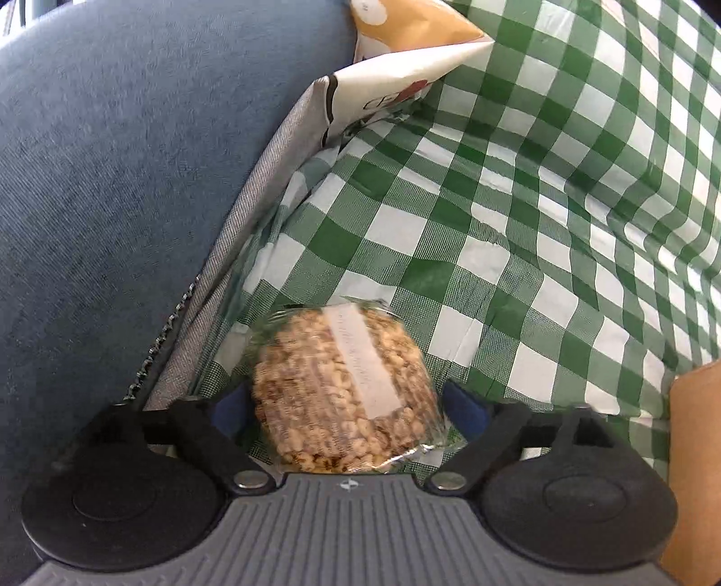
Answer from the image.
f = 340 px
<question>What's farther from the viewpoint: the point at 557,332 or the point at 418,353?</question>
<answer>the point at 557,332</answer>
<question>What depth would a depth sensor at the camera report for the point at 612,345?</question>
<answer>approximately 18.9 centimeters</answer>
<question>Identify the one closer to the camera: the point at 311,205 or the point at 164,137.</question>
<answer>the point at 164,137</answer>
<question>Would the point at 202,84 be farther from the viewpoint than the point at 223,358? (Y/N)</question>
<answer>N</answer>
